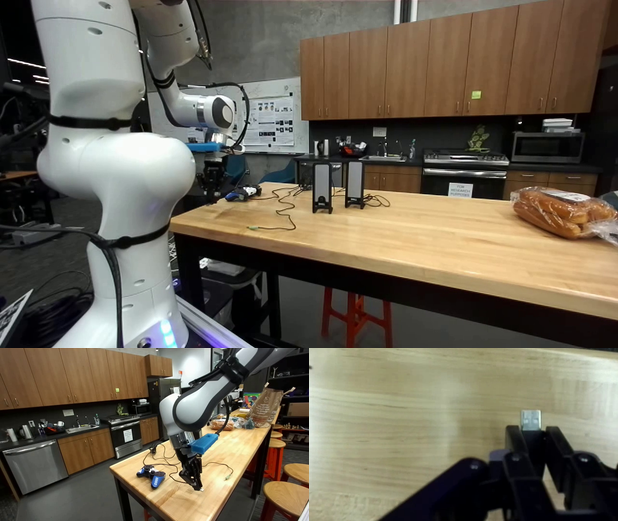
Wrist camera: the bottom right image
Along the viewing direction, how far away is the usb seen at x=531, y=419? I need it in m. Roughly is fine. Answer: About 0.17 m.
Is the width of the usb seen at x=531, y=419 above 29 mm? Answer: No.
